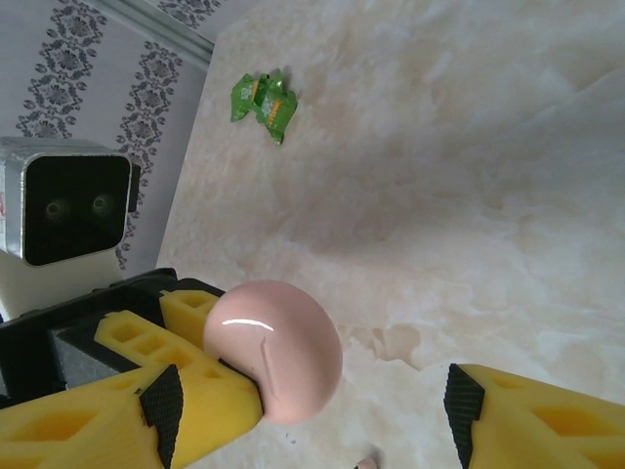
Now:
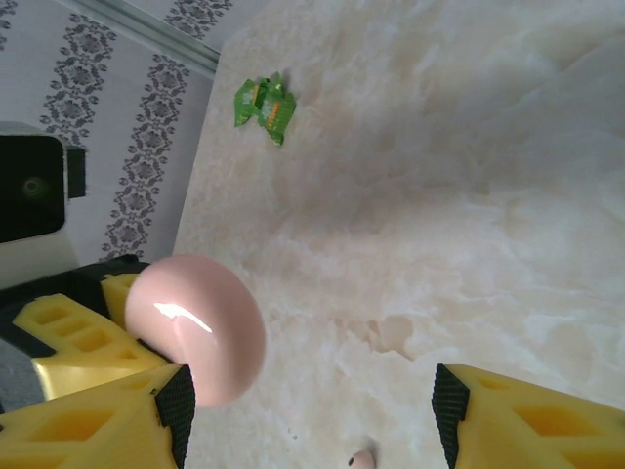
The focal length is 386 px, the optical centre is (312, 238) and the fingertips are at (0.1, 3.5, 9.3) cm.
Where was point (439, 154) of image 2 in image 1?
[451, 165]
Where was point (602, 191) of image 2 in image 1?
[616, 214]
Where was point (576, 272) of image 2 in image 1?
[590, 291]
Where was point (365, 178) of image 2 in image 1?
[372, 184]
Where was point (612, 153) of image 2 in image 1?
out of view
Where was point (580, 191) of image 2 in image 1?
[595, 212]
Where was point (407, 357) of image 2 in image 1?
[414, 366]
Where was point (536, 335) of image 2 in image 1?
[549, 352]
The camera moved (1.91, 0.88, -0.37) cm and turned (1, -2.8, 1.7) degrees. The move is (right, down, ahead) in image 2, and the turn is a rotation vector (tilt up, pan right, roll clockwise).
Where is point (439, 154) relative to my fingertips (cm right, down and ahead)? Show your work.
Same point in image 1: (451, 165)
Lens distortion: small
With the camera's turn undone = (451, 165) rotated by (-1, 2.8, -1.7) degrees = (470, 166)
Disparity in x = 470 − 439 = 31 px
Pixels from centre = 470 − 312 = 158 px
Depth = (focal length × move right − pixels from centre × move ahead) / disparity = (386 × 1.91 − 158 × (-0.37)) / 31 = (737.26 − (-58.46)) / 31 = 795.72 / 31 = 25.7 cm
Right of the camera = (x − centre x) × depth / focal length = (439 − 312) × 25.7 / 386 = 8.5 cm
Down from the camera = (y − centre y) × depth / focal length = (154 − 238) × 25.7 / 386 = -5.6 cm
Offset = (right, down, depth) − fingertips = (8.5, -5.6, 25.7) − (0.1, 3.5, 9.3) = (8.4, -9.1, 16.4) cm
Between the fingers? no
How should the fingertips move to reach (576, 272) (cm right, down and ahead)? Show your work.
Same point in image 1: (590, 291)
Lens distortion: small
With the camera's turn undone = (590, 291) rotated by (-1, 2.8, -1.7) degrees = (622, 291)
Disparity in x = 622 − 576 = 46 px
Pixels from centre = 622 − 312 = 310 px
Depth = (focal length × move right − pixels from centre × move ahead) / disparity = (386 × 1.91 − 310 × (-0.37)) / 46 = (737.26 − (-114.7)) / 46 = 851.96 / 46 = 18.5 cm
Right of the camera ≈ 12.8 cm
Down from the camera ≈ 1.6 cm
Offset = (right, down, depth) − fingertips = (12.8, 1.6, 18.5) − (0.1, 3.5, 9.3) = (12.7, -1.9, 9.2) cm
Between the fingers? no
